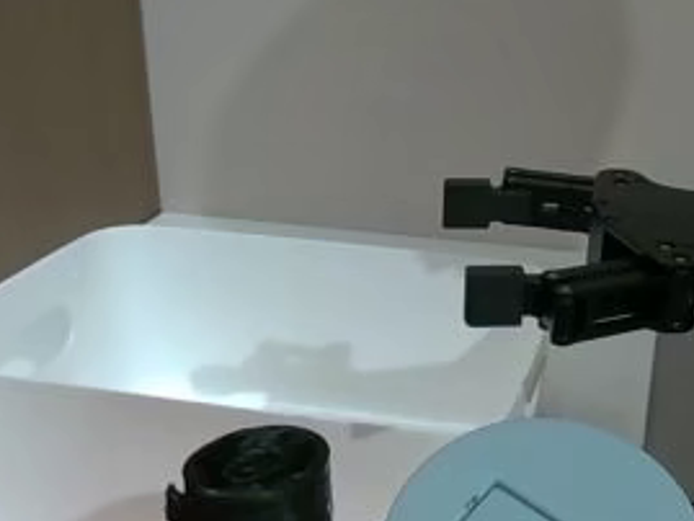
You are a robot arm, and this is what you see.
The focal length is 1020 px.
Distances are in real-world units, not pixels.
1. How long would a straight line from the spot at 481,403 to the spot at 638,109 be? Answer in a sentence.
I'd say 34.5 cm.
2. Compute the norm of the vector from the spot at 439,107 to the spot at 223,140. Tell me briefly.
Straight line: 21.6 cm.
3. is the camera less than 40 cm away from the spot at 70,341
no
4. Does the spot at 481,403 appear deeper in the image than the spot at 132,109?
no
5. Report the depth value at the spot at 638,109. Tell me briefly.
84.5 cm from the camera.
